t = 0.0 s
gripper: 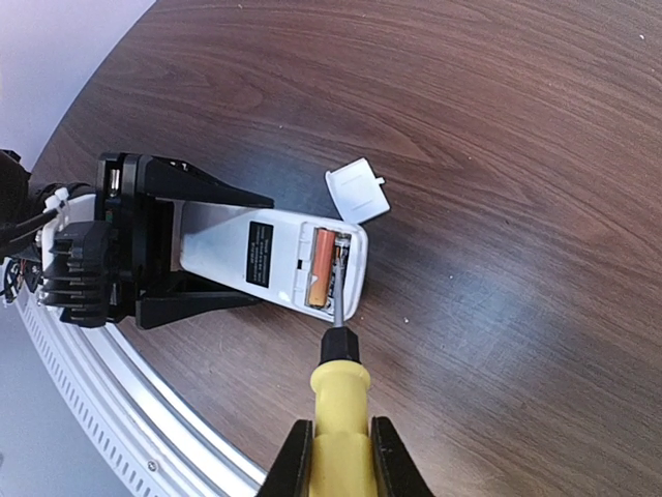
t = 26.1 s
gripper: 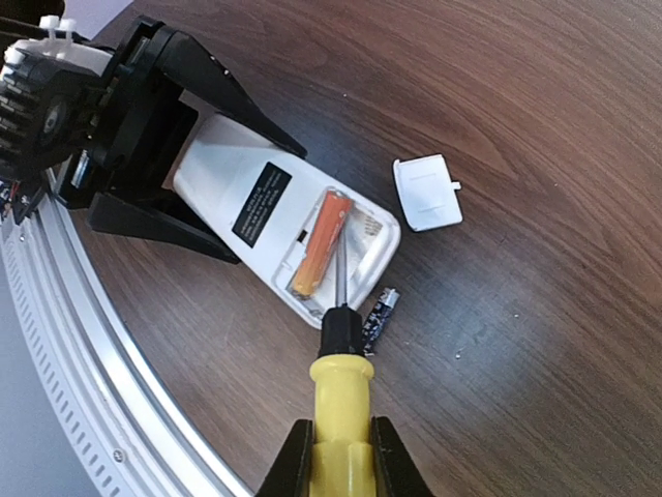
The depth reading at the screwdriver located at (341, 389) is 3.4 inches.
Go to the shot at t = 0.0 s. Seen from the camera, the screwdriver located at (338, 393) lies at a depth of 3.7 inches.
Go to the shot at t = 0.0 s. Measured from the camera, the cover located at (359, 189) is 10.4 inches away.
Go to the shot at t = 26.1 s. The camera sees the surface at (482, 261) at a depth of 7.9 inches.
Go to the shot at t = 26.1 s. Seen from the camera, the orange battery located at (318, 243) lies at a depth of 5.4 inches.
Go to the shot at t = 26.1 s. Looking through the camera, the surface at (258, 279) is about 8.9 inches away.
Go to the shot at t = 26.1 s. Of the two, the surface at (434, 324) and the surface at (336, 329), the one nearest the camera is the surface at (336, 329).
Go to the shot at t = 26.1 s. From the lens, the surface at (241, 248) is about 6.1 inches away.
